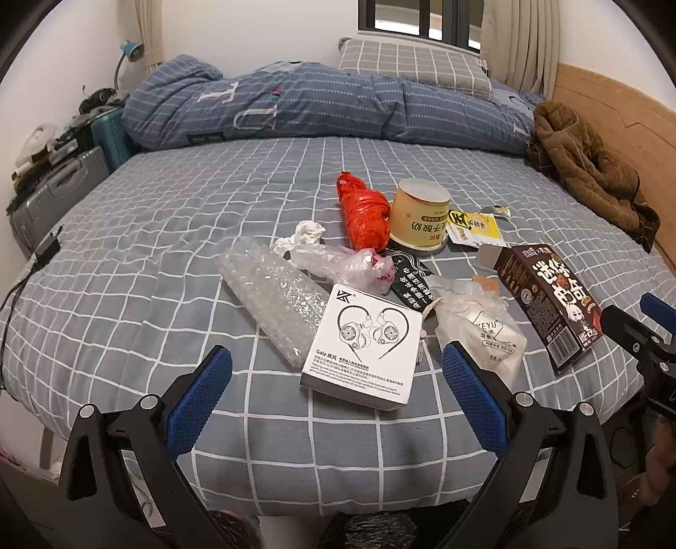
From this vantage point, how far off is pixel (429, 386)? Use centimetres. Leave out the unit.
17.9
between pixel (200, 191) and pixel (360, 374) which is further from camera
pixel (200, 191)
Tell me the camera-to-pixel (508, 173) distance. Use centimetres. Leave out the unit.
61.7
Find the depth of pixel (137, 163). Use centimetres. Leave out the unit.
68.1
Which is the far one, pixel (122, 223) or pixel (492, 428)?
pixel (122, 223)
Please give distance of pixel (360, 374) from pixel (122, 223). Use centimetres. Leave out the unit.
50.6
